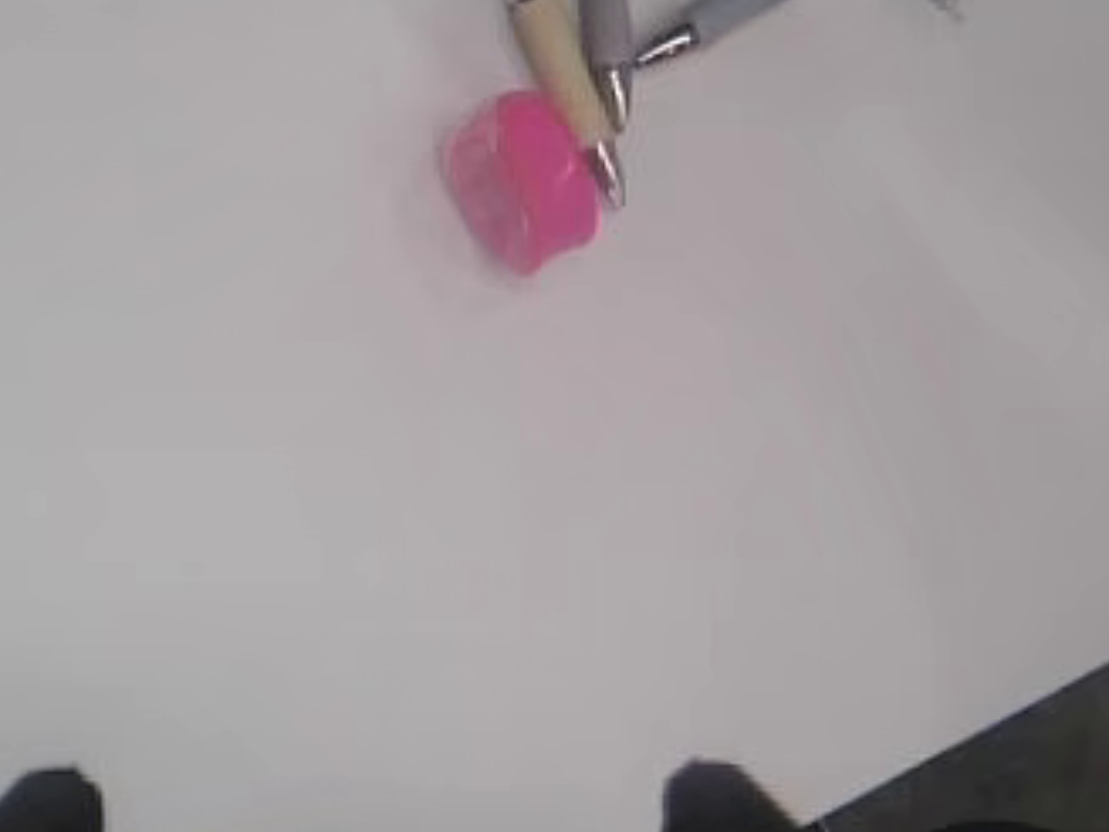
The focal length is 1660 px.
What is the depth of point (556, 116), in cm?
36.7
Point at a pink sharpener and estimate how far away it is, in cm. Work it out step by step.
Position in the image: (512, 164)
Edges: (482, 110), (561, 252)
Apparent size = sqrt((561 - 482)^2 + (252 - 110)^2) = 162 px
Actual size ≈ 3.6 cm
Distance from the camera = focal length * actual size / apparent size = 1660 * 3.6 / 162 = 36.9 cm
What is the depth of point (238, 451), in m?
0.376
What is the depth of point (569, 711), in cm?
39.0
